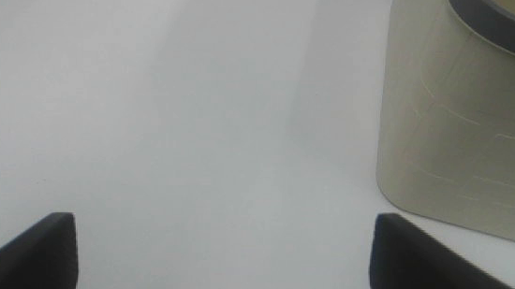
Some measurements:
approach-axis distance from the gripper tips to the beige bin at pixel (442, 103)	19 cm
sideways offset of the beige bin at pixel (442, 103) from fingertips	right by 15 cm
